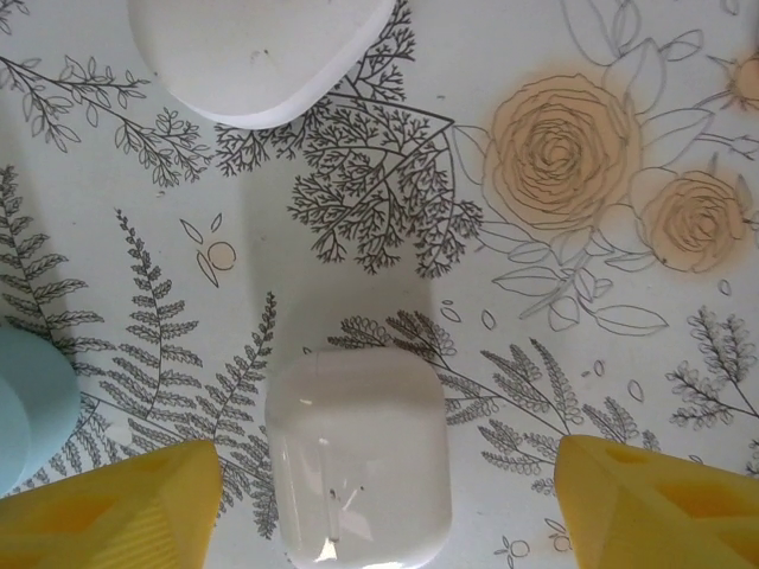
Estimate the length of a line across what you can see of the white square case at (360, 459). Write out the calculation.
Real span: about 4.3 cm
Edge pixels: (272, 465), (448, 455)
Span in pixels = sqrt((448 - 272)^2 + (465 - 455)^2) = 176 px
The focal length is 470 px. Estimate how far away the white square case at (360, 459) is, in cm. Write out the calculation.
Depth = focal length * real span / span in pixels = 470 * 4.3 / 176 = 11.5 cm
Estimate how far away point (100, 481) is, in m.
0.073
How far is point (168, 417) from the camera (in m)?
0.126
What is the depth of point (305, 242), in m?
0.120
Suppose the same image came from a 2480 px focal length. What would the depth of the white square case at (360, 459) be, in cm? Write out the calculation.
Depth = focal length * real span / span in pixels = 2480 * 4.3 / 176 = 60.6 cm
